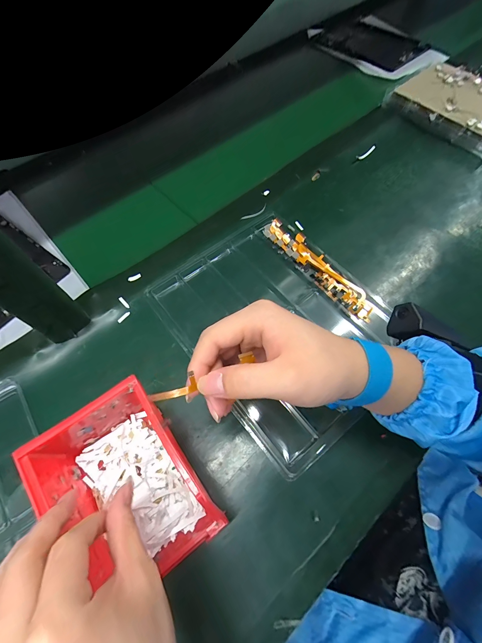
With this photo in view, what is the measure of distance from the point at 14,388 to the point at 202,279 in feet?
0.794

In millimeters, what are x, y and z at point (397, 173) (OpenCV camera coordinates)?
(265, -251, 485)

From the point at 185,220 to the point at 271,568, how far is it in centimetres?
44.0

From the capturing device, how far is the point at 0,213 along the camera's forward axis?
468 millimetres

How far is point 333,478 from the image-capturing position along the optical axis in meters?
0.275

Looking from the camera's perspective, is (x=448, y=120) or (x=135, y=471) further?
(x=448, y=120)

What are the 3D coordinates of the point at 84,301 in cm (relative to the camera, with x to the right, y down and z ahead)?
(-19.5, -2.5, 35.8)

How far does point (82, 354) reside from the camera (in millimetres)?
336

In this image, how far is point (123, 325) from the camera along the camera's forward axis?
35.4 cm

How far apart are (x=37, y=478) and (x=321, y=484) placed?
24.2cm

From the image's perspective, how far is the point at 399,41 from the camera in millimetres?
738

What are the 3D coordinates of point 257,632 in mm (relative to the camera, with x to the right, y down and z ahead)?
(13, 246, 227)

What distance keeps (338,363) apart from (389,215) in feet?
1.143

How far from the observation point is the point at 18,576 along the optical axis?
147mm

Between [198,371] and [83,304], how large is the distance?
0.801 feet

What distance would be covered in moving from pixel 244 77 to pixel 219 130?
0.159 m

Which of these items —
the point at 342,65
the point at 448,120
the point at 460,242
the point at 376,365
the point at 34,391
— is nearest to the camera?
the point at 376,365

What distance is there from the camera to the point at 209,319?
35.0 centimetres

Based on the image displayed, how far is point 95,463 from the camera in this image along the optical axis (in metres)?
0.277

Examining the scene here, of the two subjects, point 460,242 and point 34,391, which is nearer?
point 34,391

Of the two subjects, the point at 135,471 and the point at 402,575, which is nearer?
the point at 135,471

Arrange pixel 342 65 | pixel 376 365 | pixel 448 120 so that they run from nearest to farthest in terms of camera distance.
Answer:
pixel 376 365
pixel 448 120
pixel 342 65

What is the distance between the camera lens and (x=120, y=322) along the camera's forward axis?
1.163 feet
